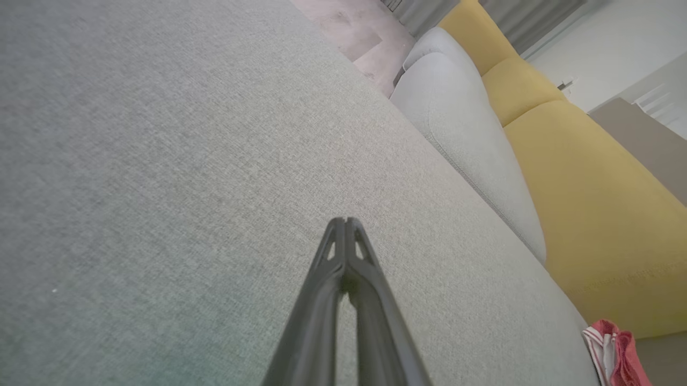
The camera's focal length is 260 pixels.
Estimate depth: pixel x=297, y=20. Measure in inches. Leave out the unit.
12.7
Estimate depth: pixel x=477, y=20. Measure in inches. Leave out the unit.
85.3
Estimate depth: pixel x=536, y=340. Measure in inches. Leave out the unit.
11.3
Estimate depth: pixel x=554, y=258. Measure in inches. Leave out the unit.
29.8
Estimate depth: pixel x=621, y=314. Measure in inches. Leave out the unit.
25.9
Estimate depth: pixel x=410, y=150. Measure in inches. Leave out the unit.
12.7
